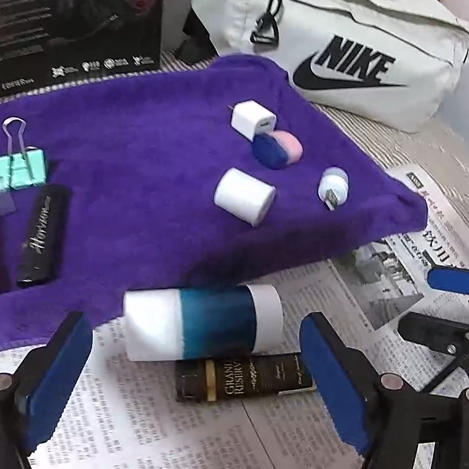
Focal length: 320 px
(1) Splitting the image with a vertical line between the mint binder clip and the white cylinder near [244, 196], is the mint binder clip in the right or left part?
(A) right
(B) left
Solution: (B)
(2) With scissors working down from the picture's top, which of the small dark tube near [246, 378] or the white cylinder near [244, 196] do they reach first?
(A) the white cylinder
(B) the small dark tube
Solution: (A)
